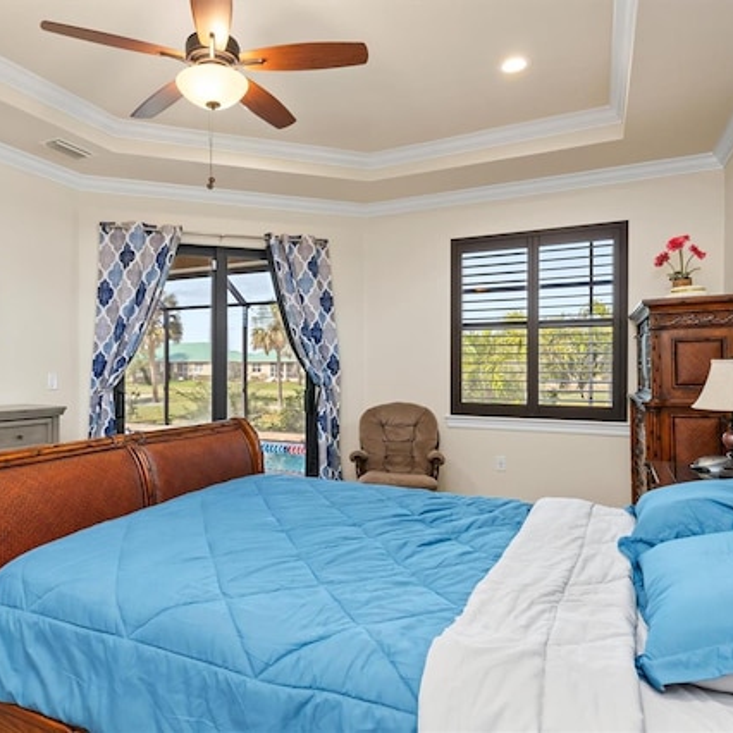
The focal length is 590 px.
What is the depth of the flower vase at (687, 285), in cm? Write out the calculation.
Edge pixels: (669, 290), (705, 287)
Actual size ≈ 21.3 cm
Apparent size = √((705 − 669)² + (290 − 287)²) = 36 px
Depth = focal length × actual size / apparent size = 590 × 21.3 / 36 = 349.1 cm
